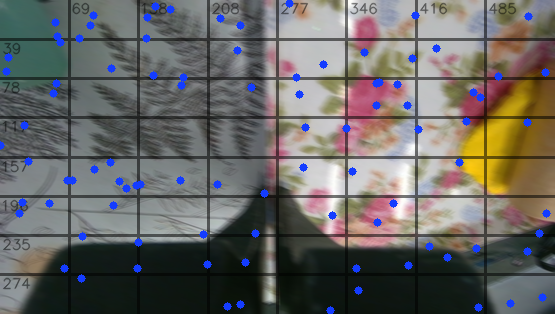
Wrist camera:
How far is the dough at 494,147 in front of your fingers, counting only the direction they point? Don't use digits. four centimetres
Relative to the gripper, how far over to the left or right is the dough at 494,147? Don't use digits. right: fourteen centimetres
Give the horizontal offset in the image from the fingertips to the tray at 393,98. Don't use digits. right: six centimetres
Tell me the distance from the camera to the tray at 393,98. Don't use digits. fourteen centimetres
